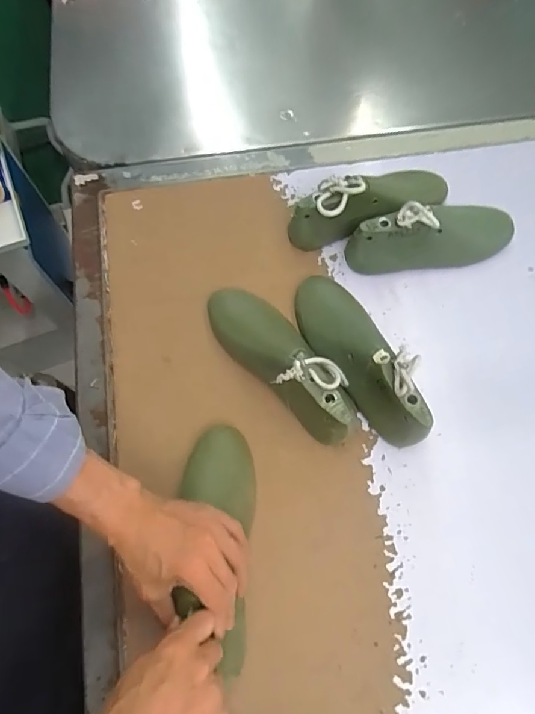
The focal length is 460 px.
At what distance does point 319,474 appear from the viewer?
0.52m

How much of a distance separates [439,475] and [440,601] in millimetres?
130

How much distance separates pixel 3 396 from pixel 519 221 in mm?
628

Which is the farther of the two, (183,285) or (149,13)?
(149,13)

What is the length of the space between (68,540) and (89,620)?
0.270ft

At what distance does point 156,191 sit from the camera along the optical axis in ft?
2.12

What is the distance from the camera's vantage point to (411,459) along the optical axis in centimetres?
51.7

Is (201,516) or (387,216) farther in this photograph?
(387,216)

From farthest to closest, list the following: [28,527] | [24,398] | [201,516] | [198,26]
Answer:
[198,26] → [28,527] → [201,516] → [24,398]

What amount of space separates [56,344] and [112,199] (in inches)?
21.01

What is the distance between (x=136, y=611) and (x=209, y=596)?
13.0 centimetres

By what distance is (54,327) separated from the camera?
3.437 feet

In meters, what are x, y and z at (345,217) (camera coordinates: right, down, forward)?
(0.100, -0.178, 0.580)

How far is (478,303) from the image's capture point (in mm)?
587

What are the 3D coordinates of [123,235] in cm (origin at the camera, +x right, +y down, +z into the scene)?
(-19.4, -16.4, 62.6)

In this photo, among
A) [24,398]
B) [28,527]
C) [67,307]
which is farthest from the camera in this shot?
[67,307]

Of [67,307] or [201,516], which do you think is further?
[67,307]

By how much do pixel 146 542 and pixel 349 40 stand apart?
2.580 ft

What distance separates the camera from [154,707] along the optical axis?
1.008 feet

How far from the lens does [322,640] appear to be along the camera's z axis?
18.02 inches

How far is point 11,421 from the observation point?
33.7 cm

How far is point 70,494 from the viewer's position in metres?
0.37

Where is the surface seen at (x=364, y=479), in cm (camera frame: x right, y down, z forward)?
(11.0, 13.8, 50.7)
